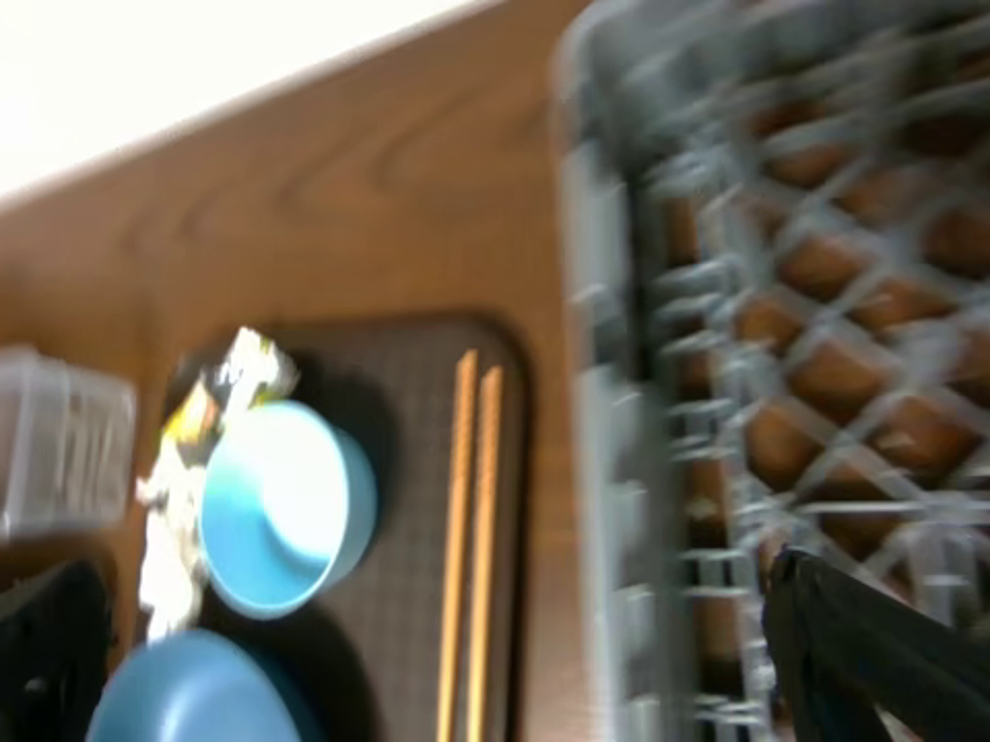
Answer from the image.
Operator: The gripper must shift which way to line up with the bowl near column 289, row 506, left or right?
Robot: Looks like left.
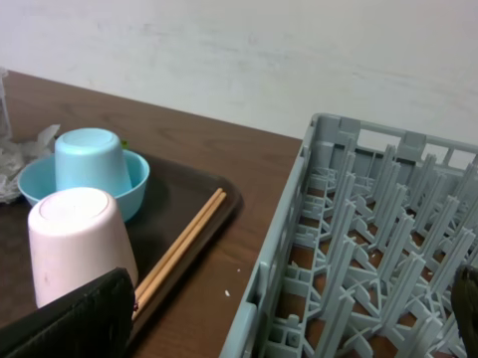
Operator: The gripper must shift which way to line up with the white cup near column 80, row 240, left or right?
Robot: Looks like left.
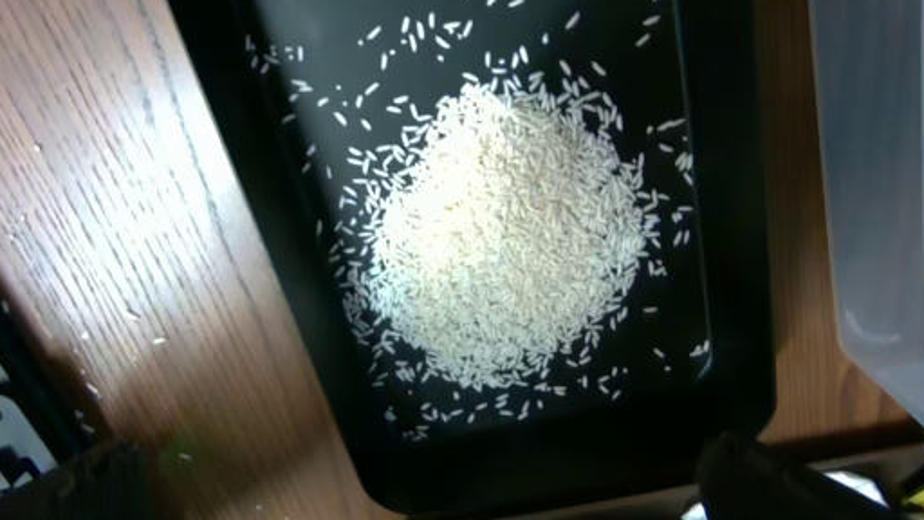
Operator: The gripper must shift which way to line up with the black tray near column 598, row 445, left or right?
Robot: Looks like right.
